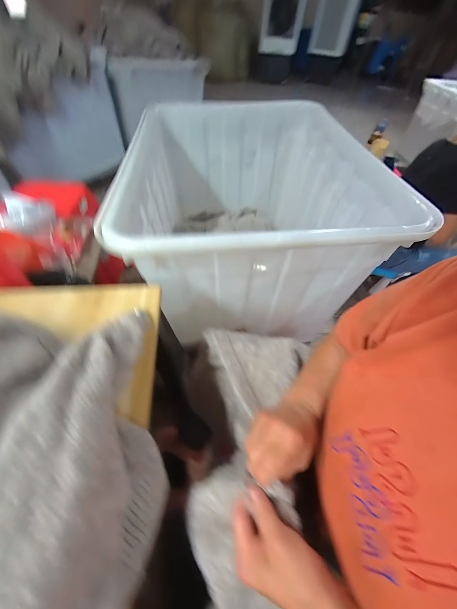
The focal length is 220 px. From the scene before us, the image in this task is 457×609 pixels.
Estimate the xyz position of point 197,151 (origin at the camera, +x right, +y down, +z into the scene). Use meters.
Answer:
(-0.140, -0.693, 1.004)

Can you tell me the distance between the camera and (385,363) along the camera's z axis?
23.5 cm

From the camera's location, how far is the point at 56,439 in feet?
0.753

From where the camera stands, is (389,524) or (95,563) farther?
(95,563)

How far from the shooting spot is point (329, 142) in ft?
2.742

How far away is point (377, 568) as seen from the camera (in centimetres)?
18.3

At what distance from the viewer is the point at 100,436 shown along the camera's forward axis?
0.844 ft

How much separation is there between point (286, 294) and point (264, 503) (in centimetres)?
51.6

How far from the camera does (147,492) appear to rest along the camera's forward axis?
286 mm

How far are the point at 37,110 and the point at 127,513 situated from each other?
6.677ft

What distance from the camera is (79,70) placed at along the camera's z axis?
129.7cm

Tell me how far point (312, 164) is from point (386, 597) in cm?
110.7

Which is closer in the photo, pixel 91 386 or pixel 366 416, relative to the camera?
pixel 366 416

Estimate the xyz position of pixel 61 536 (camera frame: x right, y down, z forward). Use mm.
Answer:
(-148, 207, 198)

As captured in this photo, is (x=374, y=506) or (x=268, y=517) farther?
(x=268, y=517)

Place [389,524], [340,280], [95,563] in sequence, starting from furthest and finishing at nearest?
[340,280]
[95,563]
[389,524]

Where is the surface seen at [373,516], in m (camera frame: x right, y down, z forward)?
(0.130, 0.190, 0.199)

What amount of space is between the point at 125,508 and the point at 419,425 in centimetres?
32.2

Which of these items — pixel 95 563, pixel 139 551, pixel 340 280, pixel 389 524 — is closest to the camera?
pixel 389 524

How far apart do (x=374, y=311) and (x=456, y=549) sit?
0.216m

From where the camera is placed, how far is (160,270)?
0.524 m

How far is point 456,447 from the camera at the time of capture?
171 millimetres

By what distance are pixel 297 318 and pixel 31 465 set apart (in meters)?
0.731
